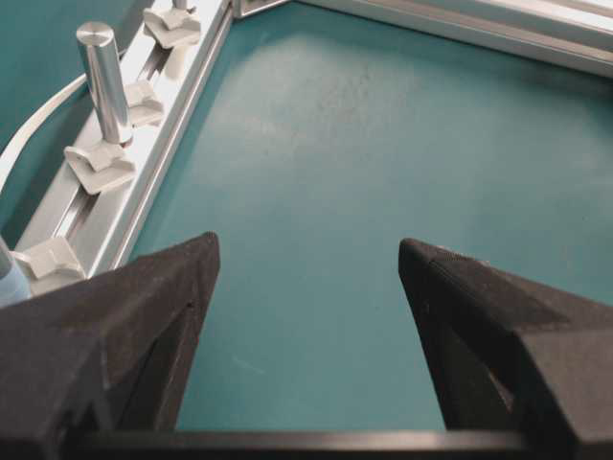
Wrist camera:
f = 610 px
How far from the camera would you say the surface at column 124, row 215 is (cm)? About 22.2 cm.
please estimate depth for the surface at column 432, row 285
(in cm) About 13.2 cm.
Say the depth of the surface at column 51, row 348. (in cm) About 9.3 cm.
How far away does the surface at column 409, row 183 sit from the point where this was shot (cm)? About 27.8 cm.
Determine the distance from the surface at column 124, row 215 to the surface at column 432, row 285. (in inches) About 5.1 in.
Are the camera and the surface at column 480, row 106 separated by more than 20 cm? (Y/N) Y.
